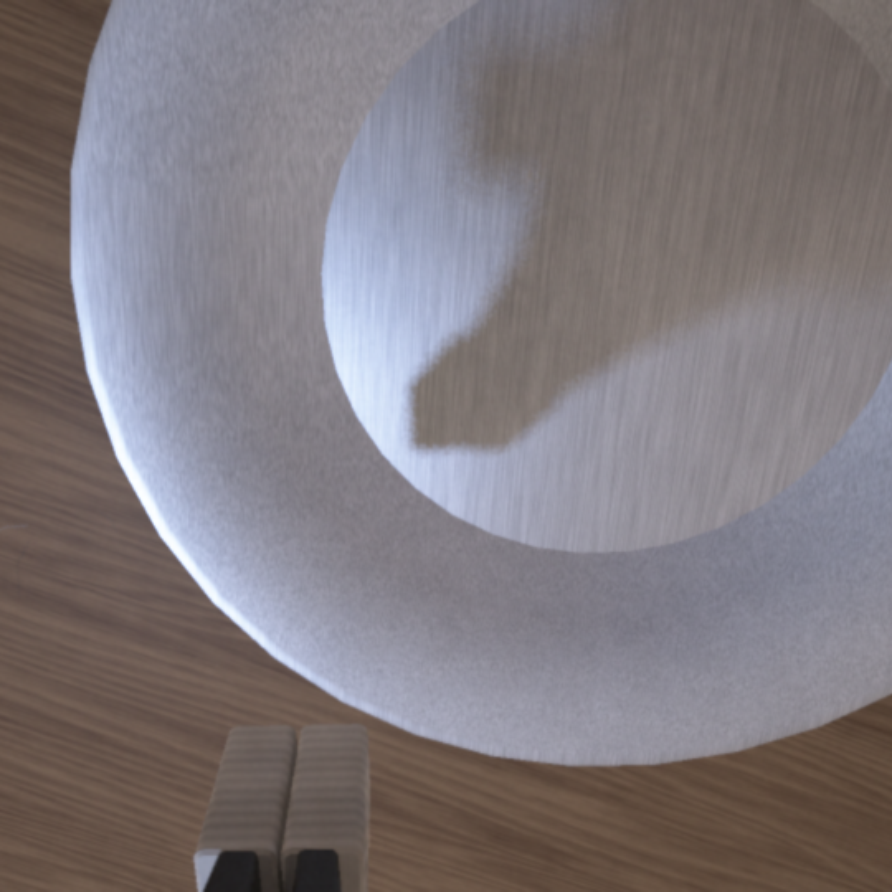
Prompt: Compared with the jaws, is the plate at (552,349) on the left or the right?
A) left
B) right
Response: B) right

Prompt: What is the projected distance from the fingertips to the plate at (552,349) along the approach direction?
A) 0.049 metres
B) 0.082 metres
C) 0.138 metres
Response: B) 0.082 metres

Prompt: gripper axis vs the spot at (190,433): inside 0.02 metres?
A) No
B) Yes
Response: A) No

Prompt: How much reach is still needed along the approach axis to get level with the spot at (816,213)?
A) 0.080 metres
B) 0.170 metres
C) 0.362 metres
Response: A) 0.080 metres

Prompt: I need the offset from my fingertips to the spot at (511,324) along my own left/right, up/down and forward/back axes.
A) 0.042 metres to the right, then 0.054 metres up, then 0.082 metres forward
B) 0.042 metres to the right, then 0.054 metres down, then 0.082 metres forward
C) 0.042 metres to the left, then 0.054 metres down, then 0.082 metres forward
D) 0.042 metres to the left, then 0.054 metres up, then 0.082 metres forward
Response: A) 0.042 metres to the right, then 0.054 metres up, then 0.082 metres forward

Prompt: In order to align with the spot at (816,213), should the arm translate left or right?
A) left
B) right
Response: B) right

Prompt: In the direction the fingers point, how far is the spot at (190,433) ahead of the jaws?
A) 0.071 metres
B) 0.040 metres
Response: A) 0.071 metres

